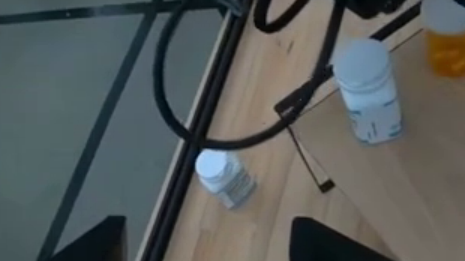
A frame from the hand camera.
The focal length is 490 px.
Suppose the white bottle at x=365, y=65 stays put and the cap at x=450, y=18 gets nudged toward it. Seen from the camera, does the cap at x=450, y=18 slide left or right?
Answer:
Left.
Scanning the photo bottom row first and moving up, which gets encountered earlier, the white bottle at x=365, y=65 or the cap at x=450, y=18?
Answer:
The white bottle.
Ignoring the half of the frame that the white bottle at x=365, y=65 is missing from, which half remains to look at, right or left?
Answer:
Right.
